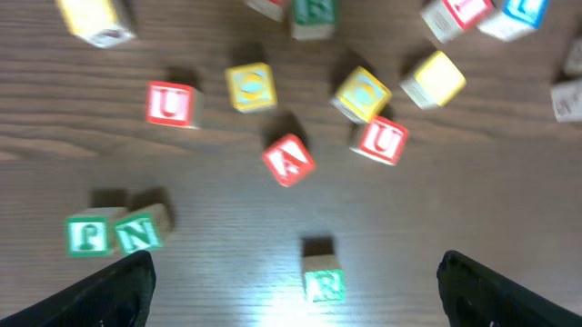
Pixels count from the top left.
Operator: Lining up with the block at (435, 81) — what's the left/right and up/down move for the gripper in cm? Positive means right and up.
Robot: [10.8, 3.0]
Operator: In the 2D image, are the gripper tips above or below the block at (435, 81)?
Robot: below
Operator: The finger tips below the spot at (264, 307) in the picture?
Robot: no
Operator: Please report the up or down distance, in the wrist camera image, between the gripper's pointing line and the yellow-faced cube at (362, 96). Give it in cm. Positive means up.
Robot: 2.0
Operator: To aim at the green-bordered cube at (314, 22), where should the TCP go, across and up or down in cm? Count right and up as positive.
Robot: [1.6, 7.1]
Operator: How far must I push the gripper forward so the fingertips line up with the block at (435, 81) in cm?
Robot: 15.8
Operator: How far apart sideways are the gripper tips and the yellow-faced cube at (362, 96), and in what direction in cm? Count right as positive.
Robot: 5.2
